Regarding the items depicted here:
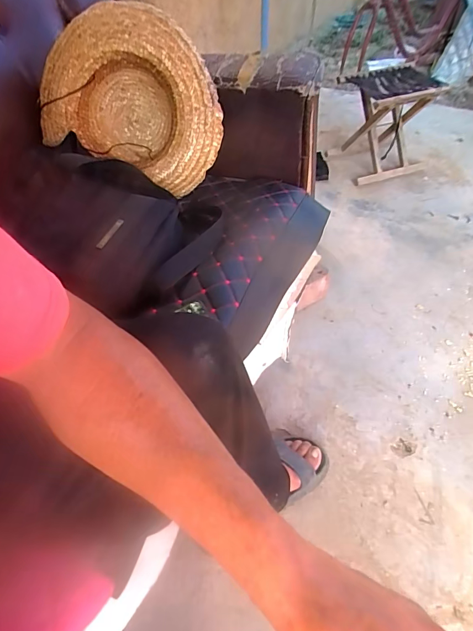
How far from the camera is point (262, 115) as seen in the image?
0.807 metres

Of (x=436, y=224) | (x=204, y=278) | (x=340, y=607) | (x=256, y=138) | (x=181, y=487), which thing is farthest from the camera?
(x=436, y=224)

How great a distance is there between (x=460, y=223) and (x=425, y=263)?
0.863 ft

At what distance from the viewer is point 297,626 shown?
200 millimetres

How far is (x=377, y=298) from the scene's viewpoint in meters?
1.094

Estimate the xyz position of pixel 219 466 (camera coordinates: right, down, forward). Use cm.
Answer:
(-1.1, 9.8, 25.4)

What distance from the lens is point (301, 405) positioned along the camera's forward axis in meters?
0.887

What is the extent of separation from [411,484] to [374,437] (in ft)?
0.356

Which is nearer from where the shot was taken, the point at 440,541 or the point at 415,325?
the point at 440,541

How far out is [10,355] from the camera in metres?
0.260

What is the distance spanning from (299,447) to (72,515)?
0.484 meters

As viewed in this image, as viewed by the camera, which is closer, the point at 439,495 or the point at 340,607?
the point at 340,607

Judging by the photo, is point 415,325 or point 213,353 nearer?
point 213,353

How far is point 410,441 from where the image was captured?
0.829 m

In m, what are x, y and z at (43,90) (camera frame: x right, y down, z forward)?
(-0.374, -0.437, 0.760)

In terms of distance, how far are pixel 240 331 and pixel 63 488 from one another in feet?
1.136

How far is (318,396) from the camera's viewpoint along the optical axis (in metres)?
0.907

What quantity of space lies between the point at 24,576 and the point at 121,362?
253 mm

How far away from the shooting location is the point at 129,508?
0.443 meters

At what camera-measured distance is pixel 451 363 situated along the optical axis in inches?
37.12

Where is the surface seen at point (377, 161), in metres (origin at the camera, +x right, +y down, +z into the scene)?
(0.526, -0.578, 1.466)

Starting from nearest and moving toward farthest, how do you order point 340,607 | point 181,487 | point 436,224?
1. point 340,607
2. point 181,487
3. point 436,224

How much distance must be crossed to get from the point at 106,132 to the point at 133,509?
0.751m
